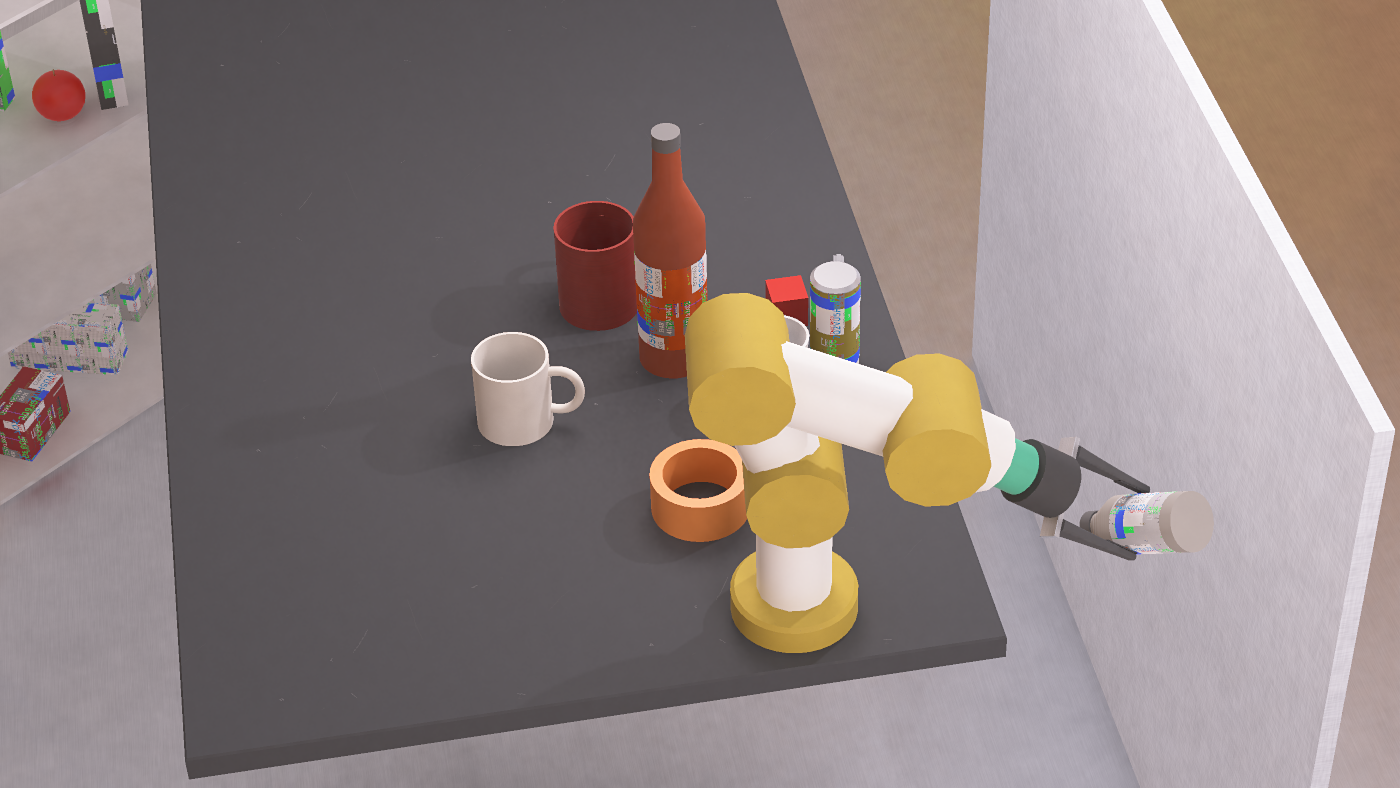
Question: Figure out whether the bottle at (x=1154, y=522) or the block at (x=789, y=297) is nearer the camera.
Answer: Closer: the bottle

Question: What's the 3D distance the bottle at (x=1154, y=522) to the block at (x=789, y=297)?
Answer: 0.58 m

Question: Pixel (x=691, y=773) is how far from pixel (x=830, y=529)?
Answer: The distance is about 1.14 m.

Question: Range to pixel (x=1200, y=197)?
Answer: Close to 3.09 m.

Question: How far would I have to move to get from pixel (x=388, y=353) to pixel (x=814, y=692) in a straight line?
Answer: I'd say 0.98 m.

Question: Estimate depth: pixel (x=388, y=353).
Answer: Around 3.10 m.

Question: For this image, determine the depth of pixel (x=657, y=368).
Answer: Estimated at 3.06 m.

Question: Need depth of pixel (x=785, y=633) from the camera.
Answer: I'd estimate 2.73 m.

